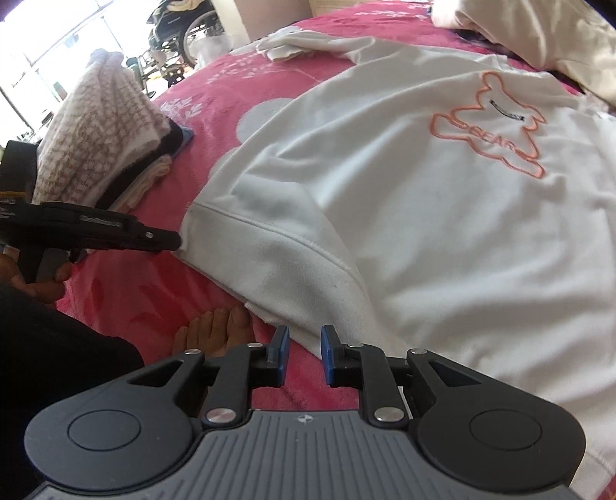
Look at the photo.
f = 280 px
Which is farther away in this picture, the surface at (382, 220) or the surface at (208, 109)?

The surface at (208, 109)

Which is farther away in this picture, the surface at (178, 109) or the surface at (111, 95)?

The surface at (178, 109)

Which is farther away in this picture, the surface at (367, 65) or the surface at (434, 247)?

The surface at (367, 65)

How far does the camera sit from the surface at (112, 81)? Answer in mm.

268 mm

